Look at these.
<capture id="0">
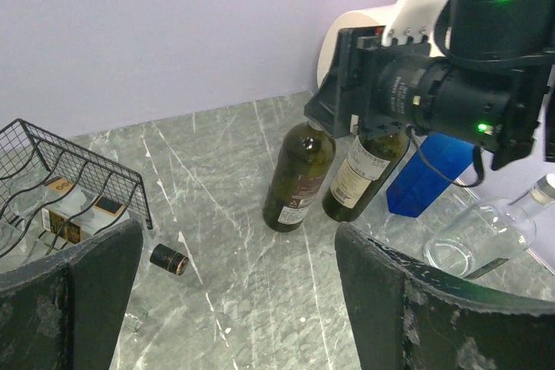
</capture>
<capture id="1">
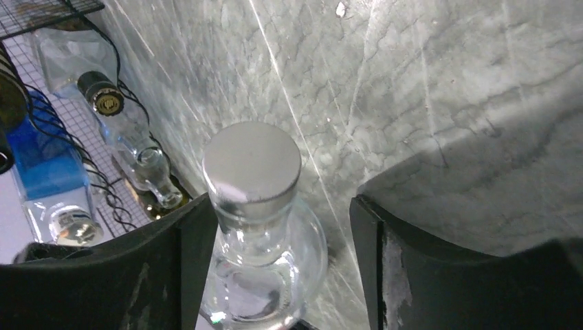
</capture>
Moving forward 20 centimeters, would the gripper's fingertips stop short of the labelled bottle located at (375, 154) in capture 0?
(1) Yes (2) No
1
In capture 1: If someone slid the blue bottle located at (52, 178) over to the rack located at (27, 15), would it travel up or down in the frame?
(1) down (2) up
2
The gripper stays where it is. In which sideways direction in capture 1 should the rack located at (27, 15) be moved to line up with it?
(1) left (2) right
2
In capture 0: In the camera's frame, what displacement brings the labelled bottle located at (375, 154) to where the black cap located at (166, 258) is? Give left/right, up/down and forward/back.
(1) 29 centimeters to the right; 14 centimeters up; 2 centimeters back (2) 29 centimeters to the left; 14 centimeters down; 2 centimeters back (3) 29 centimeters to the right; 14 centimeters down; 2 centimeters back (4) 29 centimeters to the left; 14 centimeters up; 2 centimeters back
2
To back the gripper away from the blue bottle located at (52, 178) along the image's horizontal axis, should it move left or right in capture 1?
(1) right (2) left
1
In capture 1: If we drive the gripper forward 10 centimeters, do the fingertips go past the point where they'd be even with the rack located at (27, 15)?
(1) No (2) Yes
1
